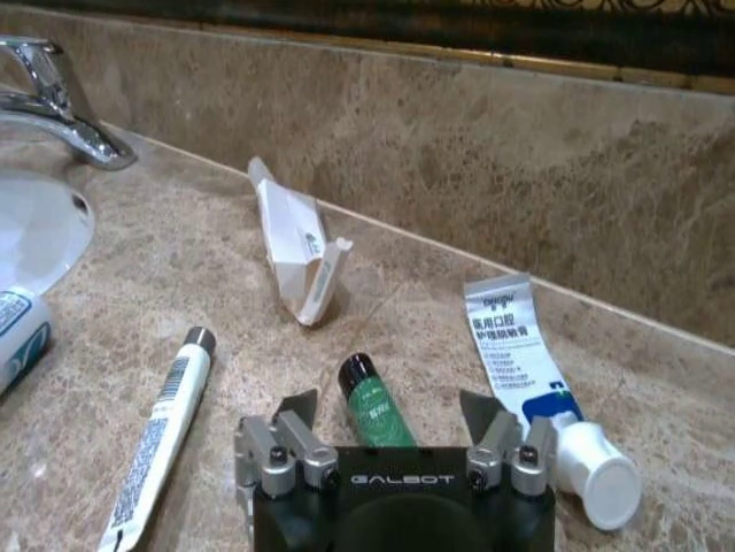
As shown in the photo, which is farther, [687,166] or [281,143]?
[281,143]

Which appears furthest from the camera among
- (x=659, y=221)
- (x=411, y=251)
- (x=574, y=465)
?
(x=411, y=251)

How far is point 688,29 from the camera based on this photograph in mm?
209

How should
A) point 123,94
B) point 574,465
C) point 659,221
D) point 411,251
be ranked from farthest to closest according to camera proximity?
point 123,94 → point 411,251 → point 659,221 → point 574,465

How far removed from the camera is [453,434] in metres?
0.228

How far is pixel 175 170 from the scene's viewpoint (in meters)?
0.495

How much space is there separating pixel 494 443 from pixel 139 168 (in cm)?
53.9

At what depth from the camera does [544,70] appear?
25.9 cm

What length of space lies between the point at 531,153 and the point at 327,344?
189 millimetres

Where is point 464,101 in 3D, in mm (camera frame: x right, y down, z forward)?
(74, -109, 296)

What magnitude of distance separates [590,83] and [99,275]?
16.71 inches

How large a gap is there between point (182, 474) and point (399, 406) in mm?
133

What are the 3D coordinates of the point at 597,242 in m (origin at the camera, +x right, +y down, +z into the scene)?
(0.172, -0.024, 0.281)

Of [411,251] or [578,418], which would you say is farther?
[411,251]

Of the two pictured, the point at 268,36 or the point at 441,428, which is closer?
the point at 441,428

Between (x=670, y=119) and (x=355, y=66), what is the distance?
0.779 ft

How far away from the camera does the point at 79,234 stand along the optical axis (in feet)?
1.312

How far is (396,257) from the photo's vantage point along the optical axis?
34.9cm

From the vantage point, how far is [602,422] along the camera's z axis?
228 mm

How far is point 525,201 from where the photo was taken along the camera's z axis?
0.299 m

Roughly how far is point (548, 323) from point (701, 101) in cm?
13.7

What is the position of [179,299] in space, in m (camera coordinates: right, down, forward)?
(-0.165, 0.010, 0.321)

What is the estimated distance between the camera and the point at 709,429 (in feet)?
0.730
